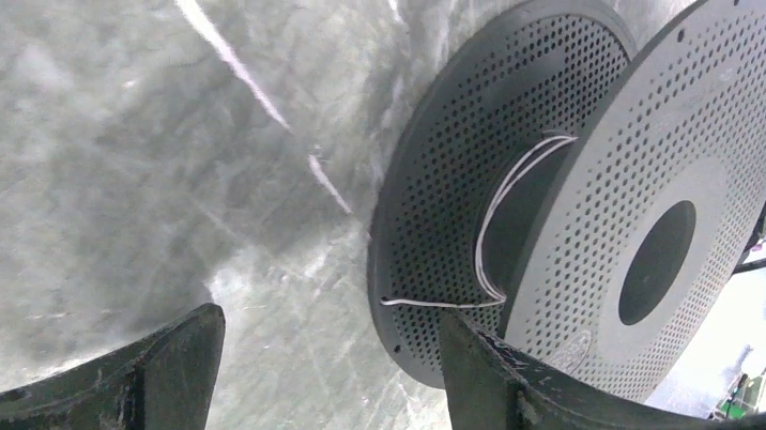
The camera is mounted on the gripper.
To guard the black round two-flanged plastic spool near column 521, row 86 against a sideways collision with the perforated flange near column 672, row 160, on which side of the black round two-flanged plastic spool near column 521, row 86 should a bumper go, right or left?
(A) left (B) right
B
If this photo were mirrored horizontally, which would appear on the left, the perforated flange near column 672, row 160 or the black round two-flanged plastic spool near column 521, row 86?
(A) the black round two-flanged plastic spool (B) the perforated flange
B
